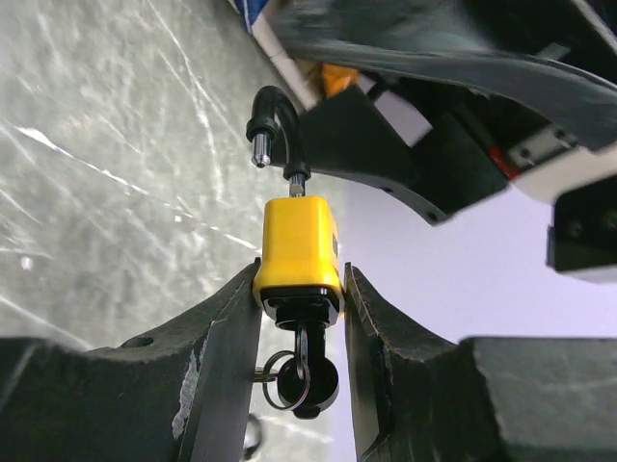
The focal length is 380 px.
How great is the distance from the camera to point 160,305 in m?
0.349

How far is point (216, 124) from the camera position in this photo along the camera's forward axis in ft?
1.442

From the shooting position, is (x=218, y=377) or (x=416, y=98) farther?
(x=416, y=98)

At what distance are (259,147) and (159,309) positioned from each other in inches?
10.22

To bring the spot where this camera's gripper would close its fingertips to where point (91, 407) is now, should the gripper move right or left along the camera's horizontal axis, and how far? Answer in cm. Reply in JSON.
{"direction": "left", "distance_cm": 2.1}

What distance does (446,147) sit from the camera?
200 mm

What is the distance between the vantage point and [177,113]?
384 mm

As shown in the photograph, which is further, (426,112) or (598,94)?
(426,112)

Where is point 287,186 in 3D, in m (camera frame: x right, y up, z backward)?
(-0.044, 0.067, -0.592)

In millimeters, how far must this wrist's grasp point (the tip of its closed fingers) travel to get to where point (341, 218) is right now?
660

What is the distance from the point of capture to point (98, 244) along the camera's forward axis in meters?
0.297

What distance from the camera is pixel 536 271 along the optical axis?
0.631 meters

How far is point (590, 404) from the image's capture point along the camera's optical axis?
3.0cm

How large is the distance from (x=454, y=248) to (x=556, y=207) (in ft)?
1.765

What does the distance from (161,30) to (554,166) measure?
36.8 centimetres

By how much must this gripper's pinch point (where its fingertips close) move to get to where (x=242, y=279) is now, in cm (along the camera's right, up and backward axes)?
(-1.9, 0.2, 2.4)

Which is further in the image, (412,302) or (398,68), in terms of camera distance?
(412,302)

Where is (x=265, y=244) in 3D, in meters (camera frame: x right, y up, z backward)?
(-0.017, -0.005, -0.129)

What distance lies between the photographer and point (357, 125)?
0.707 feet

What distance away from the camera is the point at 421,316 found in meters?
0.688

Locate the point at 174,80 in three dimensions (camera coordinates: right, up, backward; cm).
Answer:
(-14.4, 15.1, -38.3)

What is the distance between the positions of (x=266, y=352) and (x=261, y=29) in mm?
433

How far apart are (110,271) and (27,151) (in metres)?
0.105

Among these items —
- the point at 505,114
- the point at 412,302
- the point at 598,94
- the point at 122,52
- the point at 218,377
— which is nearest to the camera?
the point at 218,377

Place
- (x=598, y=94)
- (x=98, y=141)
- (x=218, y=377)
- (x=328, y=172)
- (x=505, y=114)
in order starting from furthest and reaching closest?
(x=98, y=141) > (x=328, y=172) > (x=505, y=114) > (x=598, y=94) > (x=218, y=377)

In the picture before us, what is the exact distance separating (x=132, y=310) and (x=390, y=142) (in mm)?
254

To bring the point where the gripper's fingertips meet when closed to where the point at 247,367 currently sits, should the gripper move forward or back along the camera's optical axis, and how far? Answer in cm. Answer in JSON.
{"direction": "back", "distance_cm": 3.5}
